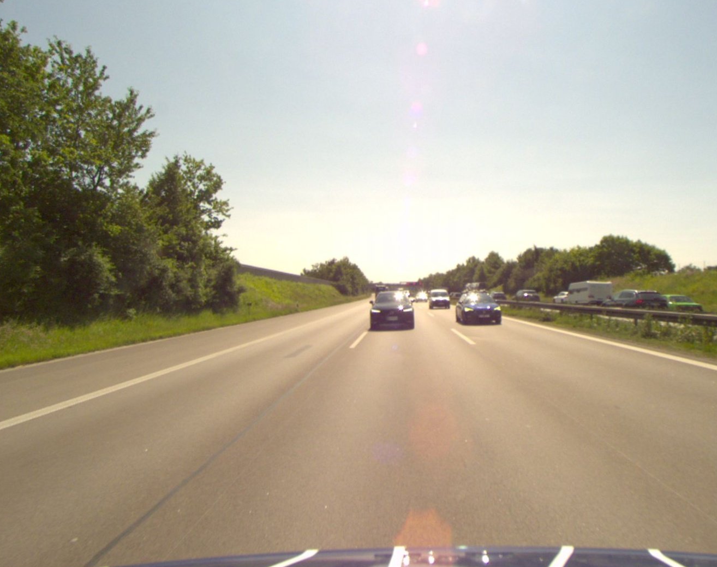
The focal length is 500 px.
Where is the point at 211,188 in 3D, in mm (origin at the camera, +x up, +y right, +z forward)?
(7350, -11256, 40259)

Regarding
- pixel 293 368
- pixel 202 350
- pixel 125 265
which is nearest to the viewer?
pixel 293 368

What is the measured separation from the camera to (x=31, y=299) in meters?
20.8

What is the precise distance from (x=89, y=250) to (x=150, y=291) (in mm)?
6287

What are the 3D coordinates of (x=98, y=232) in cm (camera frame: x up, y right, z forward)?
(230, -1195, 2438)

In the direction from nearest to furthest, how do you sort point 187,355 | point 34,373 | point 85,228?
1. point 34,373
2. point 187,355
3. point 85,228

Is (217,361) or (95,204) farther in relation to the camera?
(95,204)

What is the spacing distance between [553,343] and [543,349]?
1.40m

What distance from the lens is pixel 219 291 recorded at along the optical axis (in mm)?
37666

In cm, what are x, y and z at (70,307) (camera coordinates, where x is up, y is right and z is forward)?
(-111, -1267, 2333)

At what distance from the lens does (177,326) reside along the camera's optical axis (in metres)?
27.6

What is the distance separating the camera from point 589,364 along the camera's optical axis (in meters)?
10.1

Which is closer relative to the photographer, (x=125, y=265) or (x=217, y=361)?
(x=217, y=361)

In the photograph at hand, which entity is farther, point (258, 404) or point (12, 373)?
point (12, 373)

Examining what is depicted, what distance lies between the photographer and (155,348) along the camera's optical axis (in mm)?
17826

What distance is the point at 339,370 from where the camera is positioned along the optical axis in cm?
1099

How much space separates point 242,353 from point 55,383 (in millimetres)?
5164

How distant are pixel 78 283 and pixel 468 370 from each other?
1965 centimetres

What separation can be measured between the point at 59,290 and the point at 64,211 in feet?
17.7

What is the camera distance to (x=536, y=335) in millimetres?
16665

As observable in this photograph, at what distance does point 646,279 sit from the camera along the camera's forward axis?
6447 centimetres

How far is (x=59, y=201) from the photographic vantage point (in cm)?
2463

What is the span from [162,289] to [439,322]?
1682 cm
